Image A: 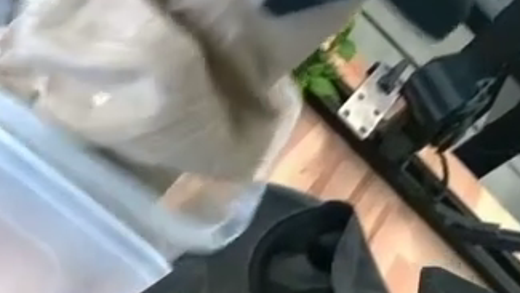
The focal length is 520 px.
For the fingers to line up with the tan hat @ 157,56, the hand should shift 78 millimetres to the left.
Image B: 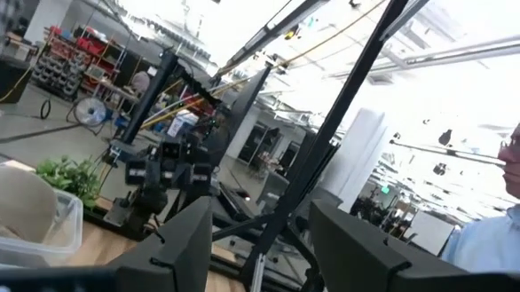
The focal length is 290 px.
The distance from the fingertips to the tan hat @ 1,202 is 421 millimetres.
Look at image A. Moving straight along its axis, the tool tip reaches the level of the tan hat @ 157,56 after 214 millimetres.
